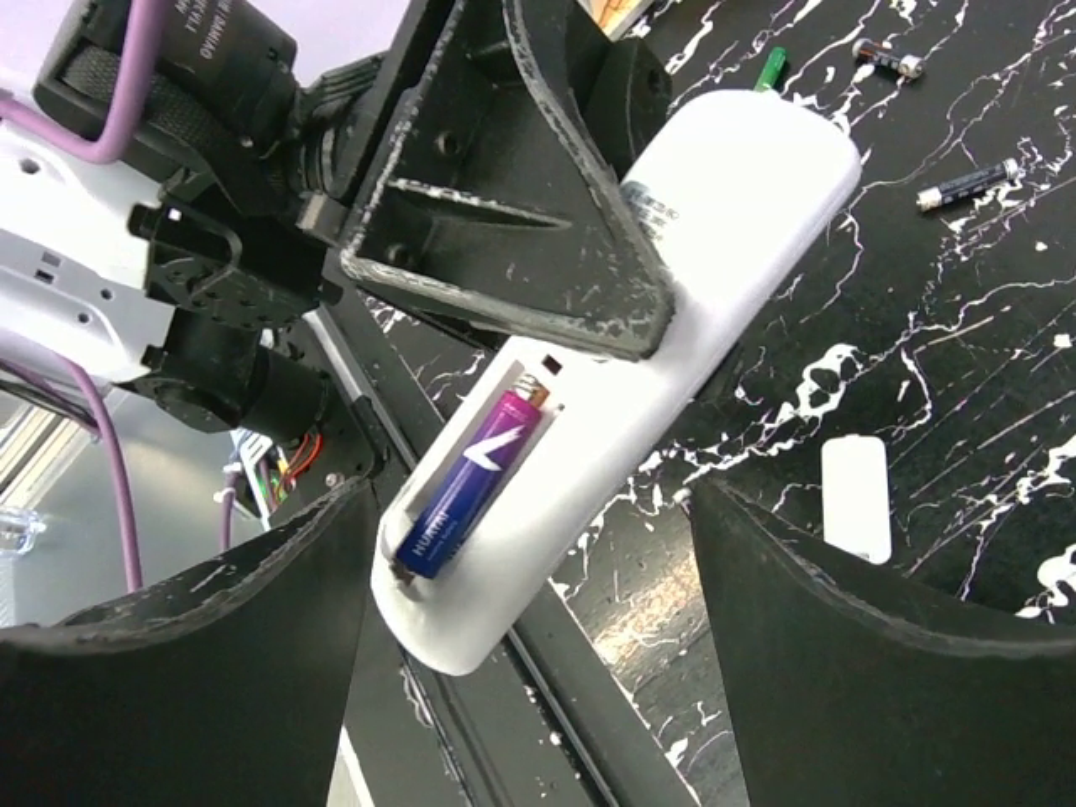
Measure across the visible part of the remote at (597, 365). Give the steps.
True size ≈ 14.0 cm
Edges: (392, 631), (798, 107)
Size in the image = √((798 − 392)² + (631 − 107)²) = 663 px
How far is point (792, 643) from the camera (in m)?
0.092
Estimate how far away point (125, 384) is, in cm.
40.7
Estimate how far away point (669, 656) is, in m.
0.324
